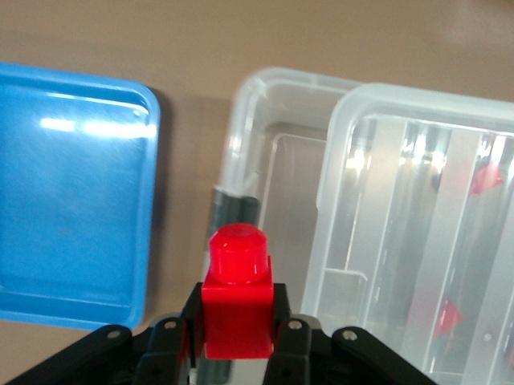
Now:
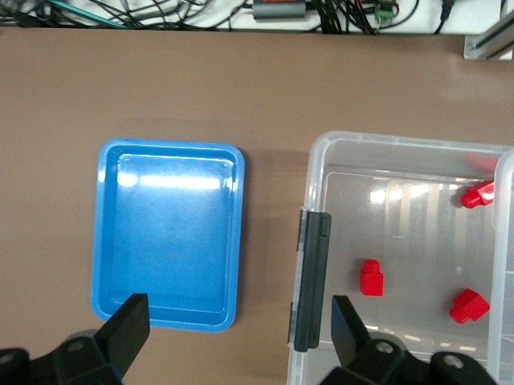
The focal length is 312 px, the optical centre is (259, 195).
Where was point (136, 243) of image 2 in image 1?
[13, 212]
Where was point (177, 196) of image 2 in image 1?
[69, 152]
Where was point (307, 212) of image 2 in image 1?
[223, 195]
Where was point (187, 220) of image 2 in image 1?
[83, 186]
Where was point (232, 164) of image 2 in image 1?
[146, 112]
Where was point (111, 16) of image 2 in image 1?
out of view
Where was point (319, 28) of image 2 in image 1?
out of view
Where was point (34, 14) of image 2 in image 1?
out of view
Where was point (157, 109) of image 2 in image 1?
[37, 20]
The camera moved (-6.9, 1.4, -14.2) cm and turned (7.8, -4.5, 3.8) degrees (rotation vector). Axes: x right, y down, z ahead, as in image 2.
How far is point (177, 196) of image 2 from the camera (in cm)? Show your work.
Same point in image 1: (69, 152)
Lens distortion: small
Corrected for the turn = (69, 152) rotated by (-7.8, 4.5, -3.8) degrees = (101, 207)
Shift in x = 101 − 177 = -76 px
Pixels from centre = 101 − 259 = -158 px
Depth = (focal length × move right − pixels from centre × move ahead) / shift = (312 × (-6.9) − (-158) × (-14.2)) / (-76) = (-2152.8 − 2243.6) / (-76) = -4396.4 / (-76) = 57.8 cm
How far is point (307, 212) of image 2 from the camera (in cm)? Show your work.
Same point in image 1: (223, 195)
Lens distortion: small
Corrected for the turn = (223, 195) rotated by (-7.8, 4.5, -3.8) degrees = (249, 239)
Shift in x = 249 − 307 = -58 px
Pixels from centre = 249 − 259 = -10 px
Depth = (focal length × move right − pixels from centre × move ahead) / shift = (312 × (-6.9) − (-10) × (-14.2)) / (-58) = (-2152.8 − 142) / (-58) = -2294.8 / (-58) = 39.6 cm
